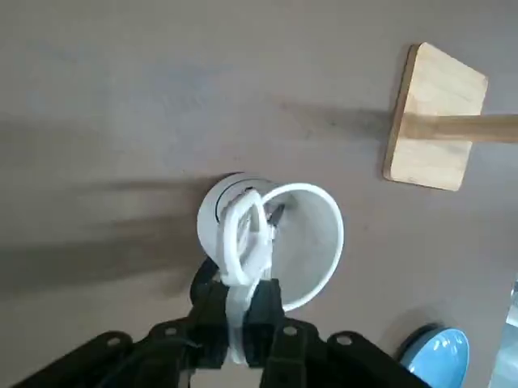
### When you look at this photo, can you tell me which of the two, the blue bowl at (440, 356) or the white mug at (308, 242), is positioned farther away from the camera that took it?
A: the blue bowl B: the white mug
A

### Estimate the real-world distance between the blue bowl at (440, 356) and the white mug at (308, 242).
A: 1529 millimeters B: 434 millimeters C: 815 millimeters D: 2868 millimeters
B

